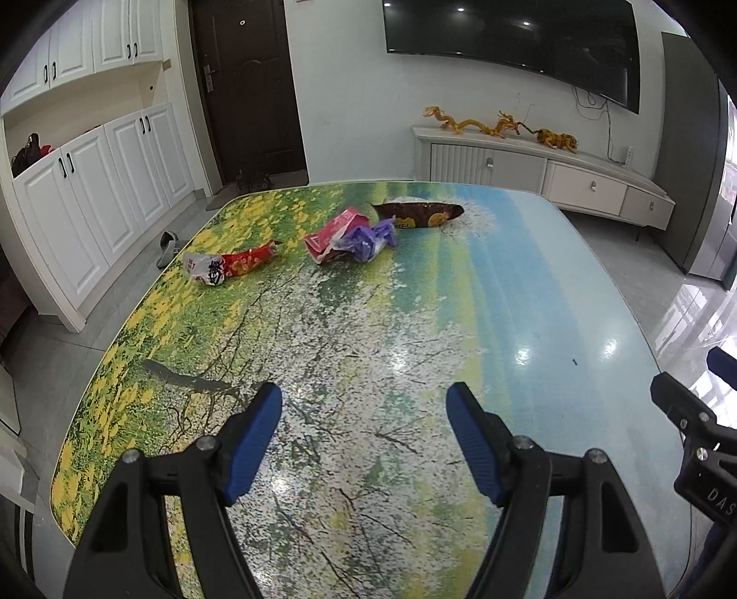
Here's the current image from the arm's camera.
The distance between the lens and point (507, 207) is 0.36 m.
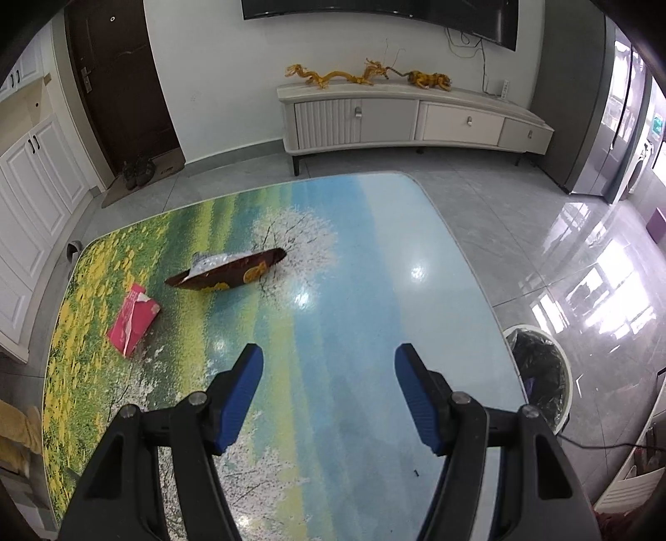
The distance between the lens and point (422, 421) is 0.08 m.
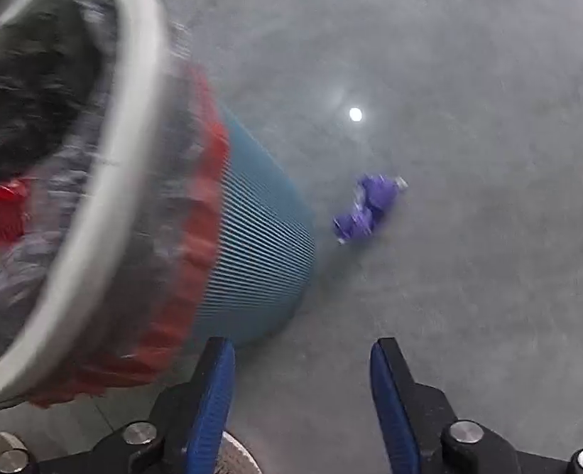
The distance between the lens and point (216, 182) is 0.21 m.
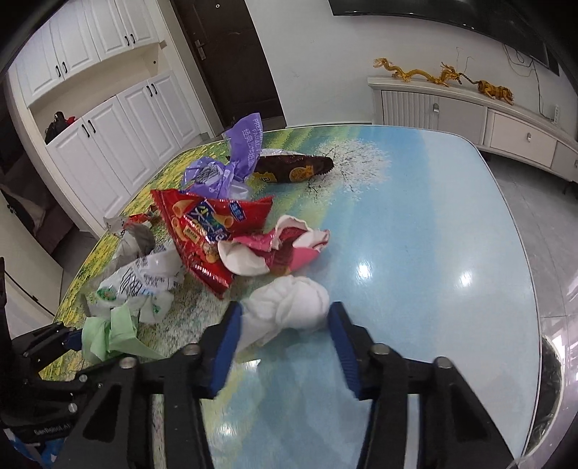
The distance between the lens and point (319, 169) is 0.21 m.
